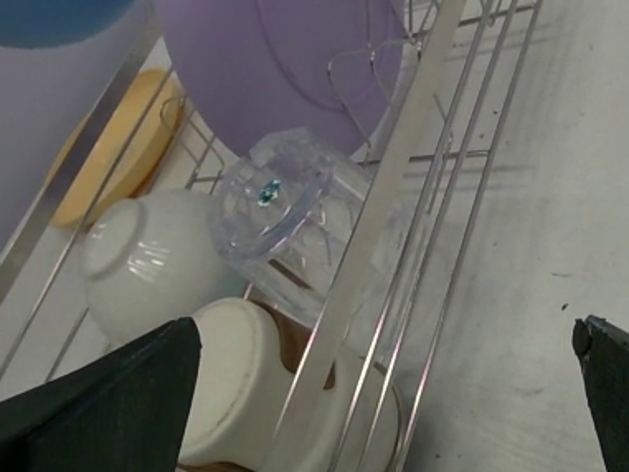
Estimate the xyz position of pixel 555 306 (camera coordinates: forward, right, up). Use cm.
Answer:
(29.2, 11.2, -3.3)

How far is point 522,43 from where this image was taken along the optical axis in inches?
15.71

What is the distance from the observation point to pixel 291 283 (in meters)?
0.277

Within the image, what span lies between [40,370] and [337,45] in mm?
403

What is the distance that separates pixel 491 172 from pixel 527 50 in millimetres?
92

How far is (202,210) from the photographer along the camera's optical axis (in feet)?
1.347

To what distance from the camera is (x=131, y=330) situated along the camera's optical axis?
0.395 metres

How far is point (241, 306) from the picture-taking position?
0.252 m

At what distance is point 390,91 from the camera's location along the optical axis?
393 mm

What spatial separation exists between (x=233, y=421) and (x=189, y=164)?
1.346 ft

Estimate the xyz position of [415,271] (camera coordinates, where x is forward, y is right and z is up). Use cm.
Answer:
(35.5, 5.6, -2.0)

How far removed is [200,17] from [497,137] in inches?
6.91

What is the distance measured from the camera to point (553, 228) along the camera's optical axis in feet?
1.032

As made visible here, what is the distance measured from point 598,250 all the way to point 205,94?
0.654ft

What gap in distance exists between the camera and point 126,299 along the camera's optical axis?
39.0 cm

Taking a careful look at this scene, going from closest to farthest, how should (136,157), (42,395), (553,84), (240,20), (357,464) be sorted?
(42,395)
(357,464)
(240,20)
(553,84)
(136,157)

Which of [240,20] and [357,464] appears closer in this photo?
[357,464]

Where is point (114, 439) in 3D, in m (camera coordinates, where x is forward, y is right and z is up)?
(0.107, -0.031, -0.032)

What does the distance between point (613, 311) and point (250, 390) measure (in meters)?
0.160

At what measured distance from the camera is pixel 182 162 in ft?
2.030

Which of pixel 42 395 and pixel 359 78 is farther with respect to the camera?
pixel 359 78

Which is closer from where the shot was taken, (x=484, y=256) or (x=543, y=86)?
(x=484, y=256)

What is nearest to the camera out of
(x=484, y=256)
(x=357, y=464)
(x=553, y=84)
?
(x=357, y=464)
